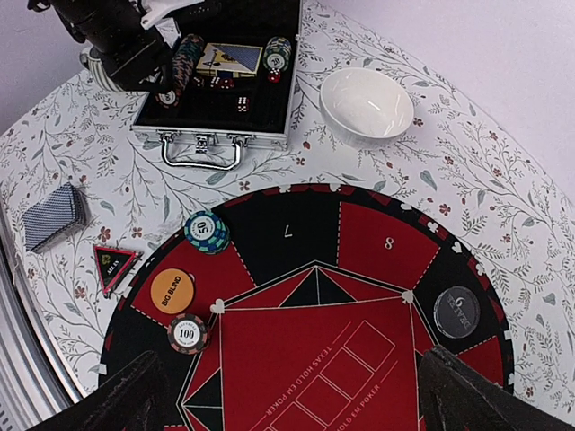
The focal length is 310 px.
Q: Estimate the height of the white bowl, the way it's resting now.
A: 65 millimeters
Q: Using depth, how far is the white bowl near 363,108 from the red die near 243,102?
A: 158 millimeters
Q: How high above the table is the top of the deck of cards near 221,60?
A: 30 millimeters
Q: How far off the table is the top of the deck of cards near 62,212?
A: 28 millimeters
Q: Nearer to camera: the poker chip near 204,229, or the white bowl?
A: the poker chip
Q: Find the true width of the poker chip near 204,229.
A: 50 millimeters
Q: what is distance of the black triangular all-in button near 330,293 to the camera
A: 309 millimeters
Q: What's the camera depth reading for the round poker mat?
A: 304 millimeters
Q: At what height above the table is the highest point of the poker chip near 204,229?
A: 20 millimeters
